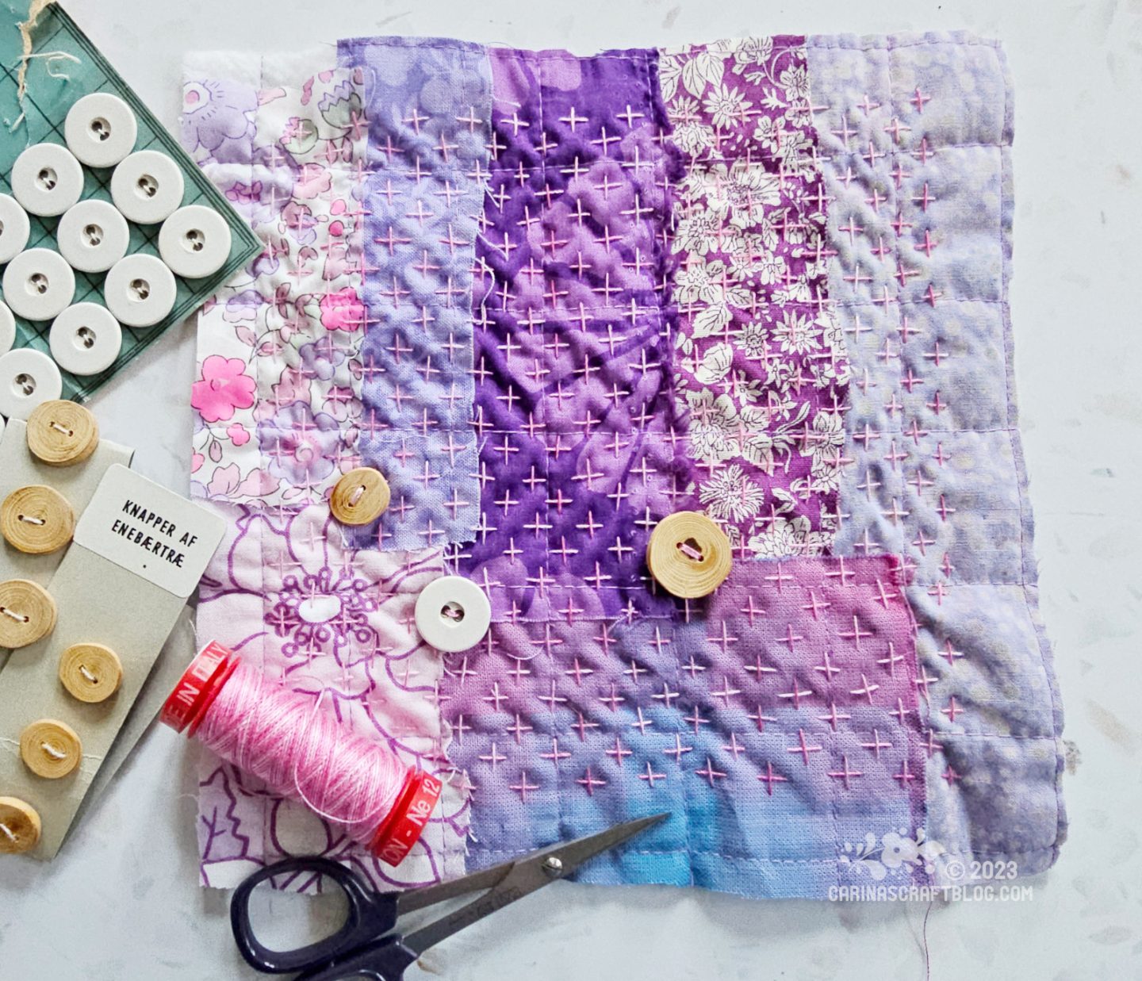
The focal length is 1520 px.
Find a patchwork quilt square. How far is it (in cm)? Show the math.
Position in the image: (615, 411)
Edge pixels: (232, 55), (1020, 871)
Size in pixels = sqrt((1020 - 232)**2 + (871 - 55)**2) = 1134 px
Real size ~ 23.5 cm
Depth = focal length * real size / size in pixels = 1520 * 23.5 / 1134 = 31.5 cm
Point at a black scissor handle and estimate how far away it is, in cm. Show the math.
Position in the image: (328, 949)
Edge pixels: (234, 932), (395, 905)
Size in pixels = sqrt((395 - 234)**2 + (932 - 905)**2) = 163 px
Real size ~ 3.2 cm
Depth = focal length * real size / size in pixels = 1520 * 3.2 / 163 = 29.8 cm
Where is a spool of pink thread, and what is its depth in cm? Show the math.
Position in the image: (303, 752)
Edge pixels: (182, 679), (423, 827)
Size in pixels = sqrt((423 - 182)**2 + (827 - 679)**2) = 283 px
Real size ~ 5.5 cm
Depth = focal length * real size / size in pixels = 1520 * 5.5 / 283 = 29.5 cm
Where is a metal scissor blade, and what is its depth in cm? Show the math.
Position in the image: (524, 879)
Edge pixels: (404, 941), (668, 814)
Size in pixels = sqrt((668 - 404)**2 + (941 - 814)**2) = 293 px
Real size ~ 5.8 cm
Depth = focal length * real size / size in pixels = 1520 * 5.8 / 293 = 30.1 cm
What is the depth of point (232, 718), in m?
0.295
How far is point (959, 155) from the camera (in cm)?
32.1
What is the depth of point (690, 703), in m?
0.312
